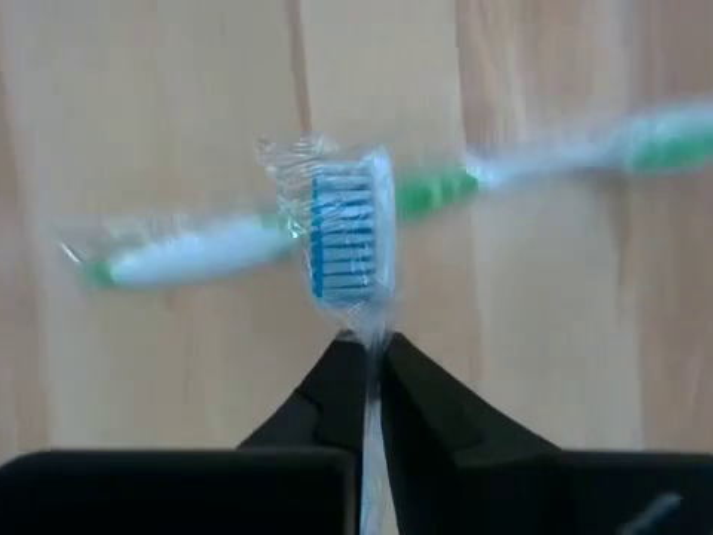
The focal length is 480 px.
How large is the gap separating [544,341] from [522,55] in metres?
0.08

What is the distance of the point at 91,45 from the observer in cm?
14.3

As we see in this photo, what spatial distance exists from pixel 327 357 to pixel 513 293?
0.245 feet

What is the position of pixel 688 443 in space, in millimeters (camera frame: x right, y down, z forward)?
(96, 51, 145)

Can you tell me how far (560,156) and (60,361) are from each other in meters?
0.17

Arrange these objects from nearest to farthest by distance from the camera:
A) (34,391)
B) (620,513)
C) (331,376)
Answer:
1. (620,513)
2. (331,376)
3. (34,391)

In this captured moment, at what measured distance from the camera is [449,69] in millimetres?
139

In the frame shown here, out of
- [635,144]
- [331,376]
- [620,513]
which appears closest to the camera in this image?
[620,513]

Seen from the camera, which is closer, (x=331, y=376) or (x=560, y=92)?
(x=331, y=376)

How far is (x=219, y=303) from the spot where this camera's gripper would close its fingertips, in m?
0.06

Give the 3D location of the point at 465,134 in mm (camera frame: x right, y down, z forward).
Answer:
(31, -38, 141)

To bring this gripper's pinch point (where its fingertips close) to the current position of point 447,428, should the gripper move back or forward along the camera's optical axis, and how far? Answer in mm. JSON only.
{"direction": "back", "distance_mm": 45}

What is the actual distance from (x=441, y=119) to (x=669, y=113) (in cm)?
6.1

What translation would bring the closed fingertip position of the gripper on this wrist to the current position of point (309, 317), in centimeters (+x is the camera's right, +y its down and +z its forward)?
(-1.8, -0.4, 3.7)

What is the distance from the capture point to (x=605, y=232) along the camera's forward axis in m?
0.14

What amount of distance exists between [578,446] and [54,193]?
179 mm

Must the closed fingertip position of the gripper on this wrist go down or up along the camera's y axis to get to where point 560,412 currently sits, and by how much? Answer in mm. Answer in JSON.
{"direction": "down", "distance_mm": 24}

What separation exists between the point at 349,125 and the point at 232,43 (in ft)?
0.14

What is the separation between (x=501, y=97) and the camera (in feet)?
0.46

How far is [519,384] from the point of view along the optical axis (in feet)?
0.48

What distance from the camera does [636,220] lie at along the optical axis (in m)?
0.14

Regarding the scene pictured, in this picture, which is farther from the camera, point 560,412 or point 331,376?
point 560,412

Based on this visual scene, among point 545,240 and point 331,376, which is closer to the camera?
point 331,376

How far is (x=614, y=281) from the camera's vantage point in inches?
5.60

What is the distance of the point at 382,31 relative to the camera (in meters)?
0.14

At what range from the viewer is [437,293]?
0.14 meters

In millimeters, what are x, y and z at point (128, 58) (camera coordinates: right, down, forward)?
(-70, -64, 143)
